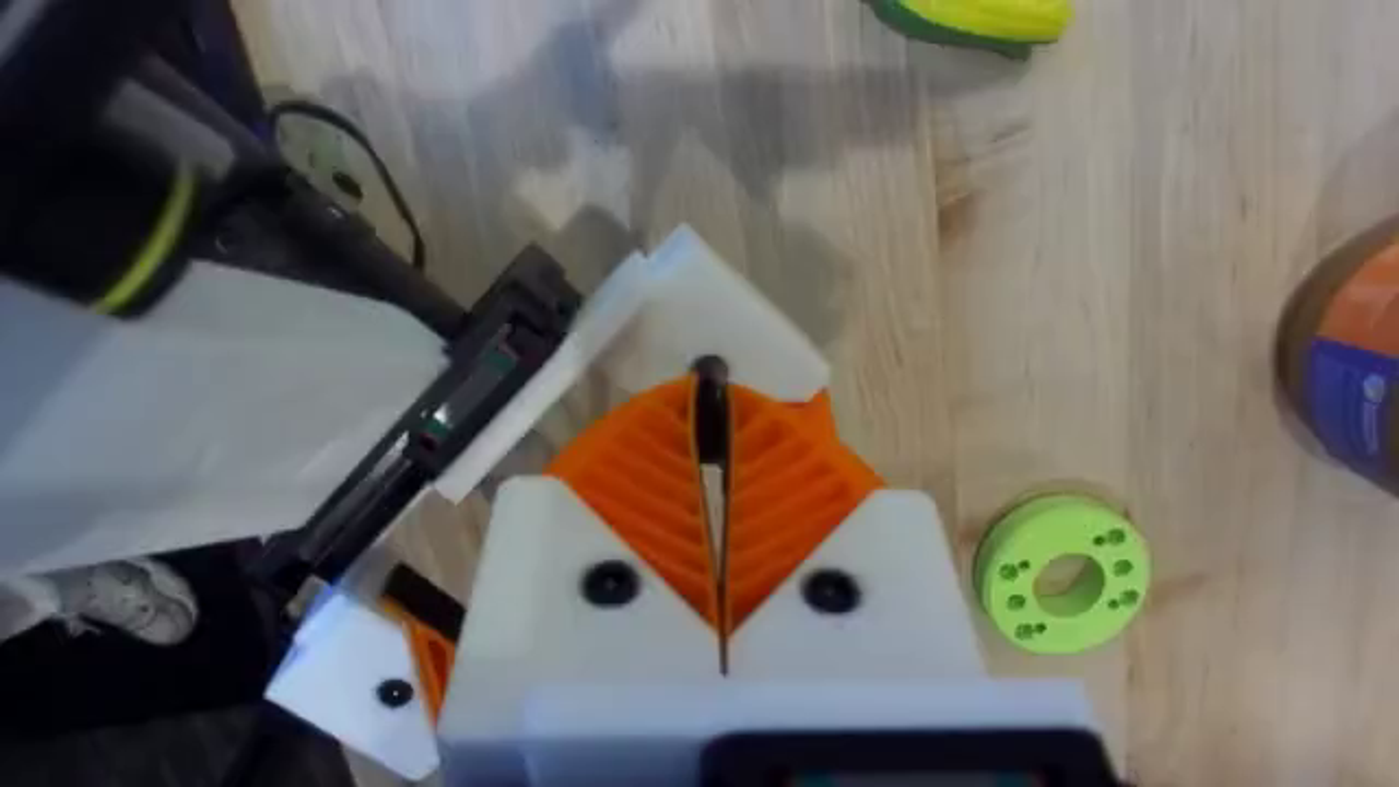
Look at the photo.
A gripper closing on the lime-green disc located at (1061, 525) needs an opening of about 9.0 centimeters.
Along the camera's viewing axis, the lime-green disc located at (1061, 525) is 40.5 centimeters out.
